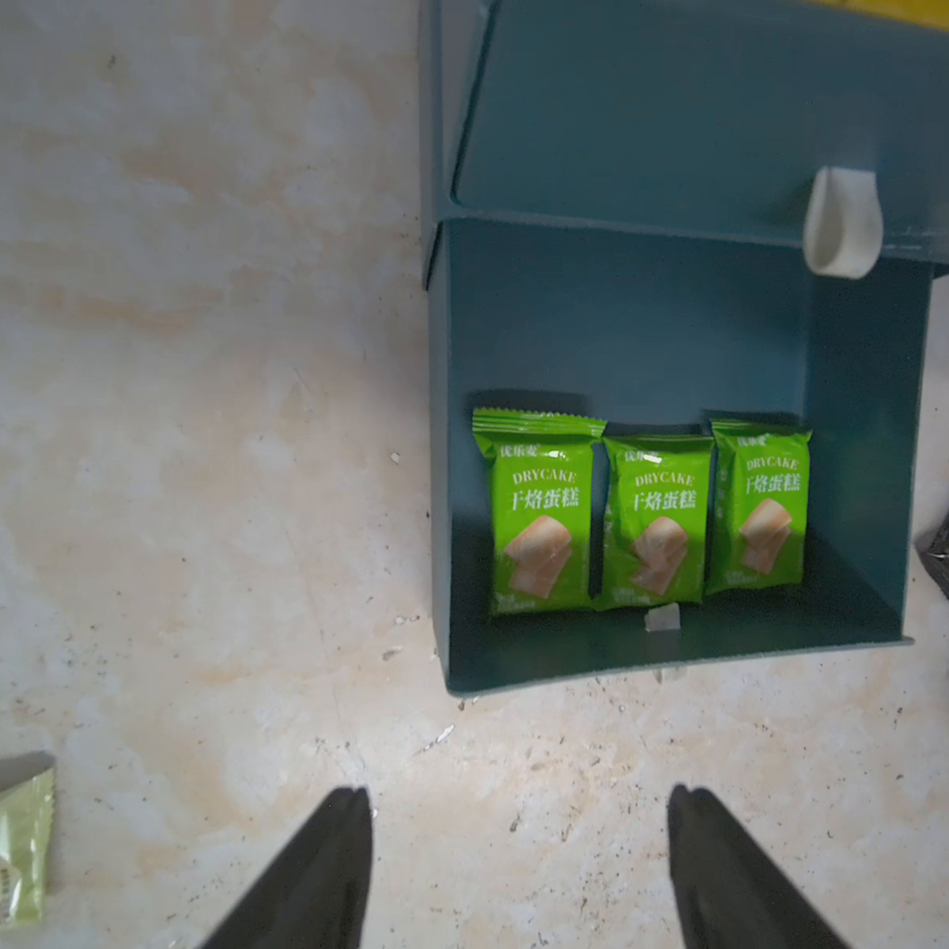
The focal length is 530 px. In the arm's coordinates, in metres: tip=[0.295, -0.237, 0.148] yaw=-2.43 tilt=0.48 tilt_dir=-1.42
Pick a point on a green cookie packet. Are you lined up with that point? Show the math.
Green cookie packet: at (537, 446)
Where the gripper would land: (409, 591)
Offset right in the picture ≈ 0.046 m
Offset up in the picture ≈ 0.058 m
Picture right, in the arm's axes = (cos(yaw), sin(yaw)) = (cos(-2.43), sin(-2.43)) = (-0.757, -0.653)
Picture up, in the arm's axes = (-sin(yaw), cos(yaw)) = (0.653, -0.757)
Move = offset right * picture right + offset up * picture up = 0.046 * (-0.757, -0.653) + 0.058 * (0.653, -0.757) = (0.003, -0.074) m
New position = tip + move = (0.295, -0.237) + (0.003, -0.074) = (0.298, -0.311) m
Distance to move = sqrt(0.003^2 + (-0.074)^2) = 0.074 m
Lined up (within 0.02 m)? 0.074 >= 0.02, so no
